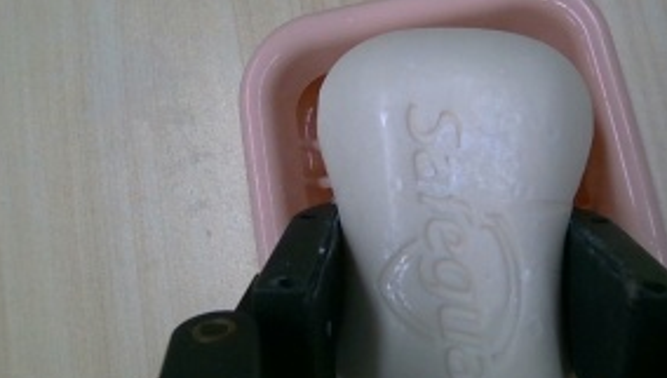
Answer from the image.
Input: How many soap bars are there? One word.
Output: One
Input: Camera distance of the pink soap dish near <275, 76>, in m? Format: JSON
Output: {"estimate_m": 0.119}
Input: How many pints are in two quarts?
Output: Four pints
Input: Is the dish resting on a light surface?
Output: Yes, the dish is on a pale, wood-grained surface.
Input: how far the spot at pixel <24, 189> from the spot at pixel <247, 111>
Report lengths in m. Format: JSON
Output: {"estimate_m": 0.090}
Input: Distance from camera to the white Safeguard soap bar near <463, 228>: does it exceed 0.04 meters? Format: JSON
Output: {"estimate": true}
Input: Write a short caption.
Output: A gripper holds a white bar of soap over a pink dish.
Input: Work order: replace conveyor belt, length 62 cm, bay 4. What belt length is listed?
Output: 62 cm
